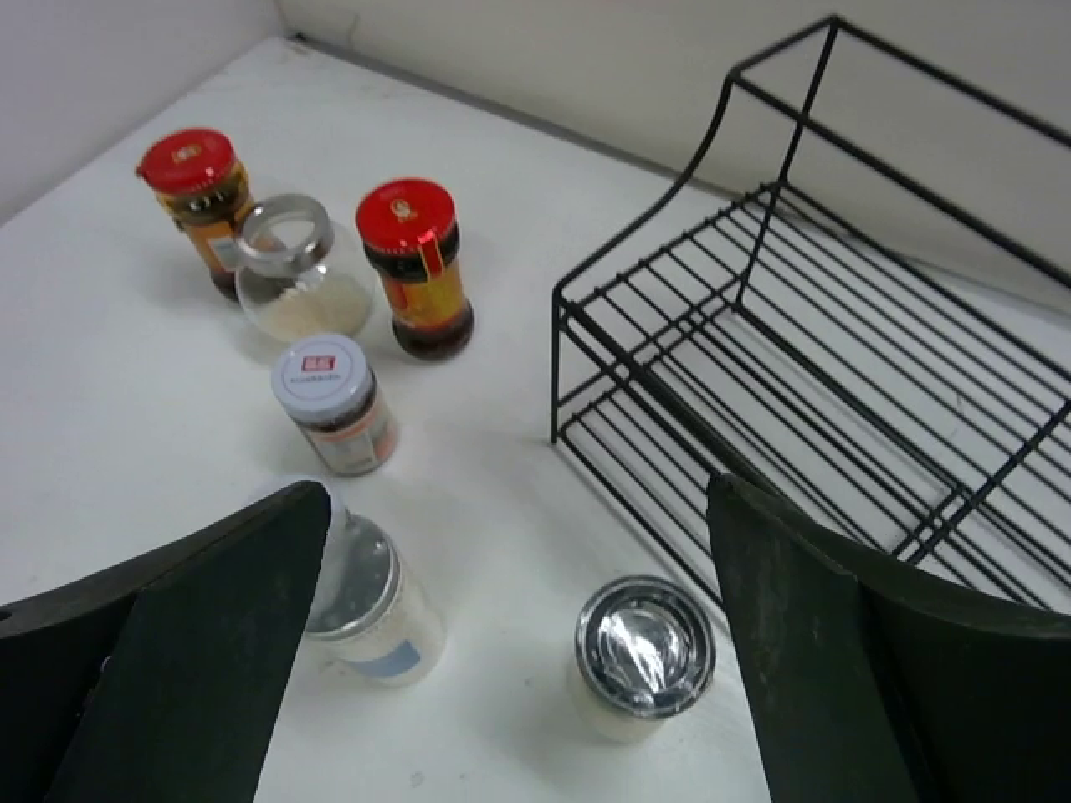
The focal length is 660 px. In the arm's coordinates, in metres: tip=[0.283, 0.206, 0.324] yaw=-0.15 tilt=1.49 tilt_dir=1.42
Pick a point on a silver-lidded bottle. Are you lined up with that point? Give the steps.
Silver-lidded bottle: pixel (641, 670)
Where the gripper would land if it went straight down: (548, 725)
Error right in the picture ~ 0.043 m
Error up in the picture ~ 0.000 m
Picture right, in the arm's axes = (cos(yaw), sin(yaw)) = (cos(-0.15), sin(-0.15)) = (0.989, -0.149)
Picture up, in the arm's axes = (-sin(yaw), cos(yaw)) = (0.149, 0.989)
Move = error right * picture right + error up * picture up = 0.043 * (0.989, -0.149) + 0.000 * (0.149, 0.989) = (0.043, -0.006) m
Target = tip + move = (0.283, 0.206) + (0.043, -0.006) = (0.326, 0.200) m
Distance to move = sqrt(0.043**2 + (-0.006)**2) = 0.043 m
Lined up (within 0.02 m)? 0.043 >= 0.02, so no
